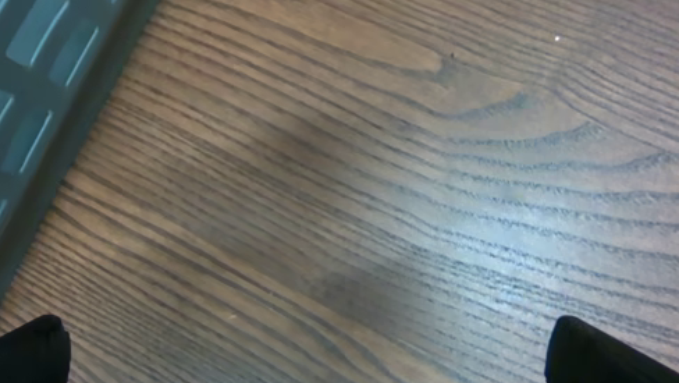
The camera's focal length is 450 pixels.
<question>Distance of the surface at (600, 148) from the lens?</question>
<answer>20.5 centimeters</answer>
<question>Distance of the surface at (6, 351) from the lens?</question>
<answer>6.9 centimeters</answer>
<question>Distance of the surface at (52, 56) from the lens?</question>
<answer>14.8 centimeters</answer>
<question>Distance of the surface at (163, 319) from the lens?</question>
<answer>20.0 centimeters</answer>
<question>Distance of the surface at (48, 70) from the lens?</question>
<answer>14.9 centimeters</answer>
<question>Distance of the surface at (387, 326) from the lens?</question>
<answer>19.8 centimeters</answer>
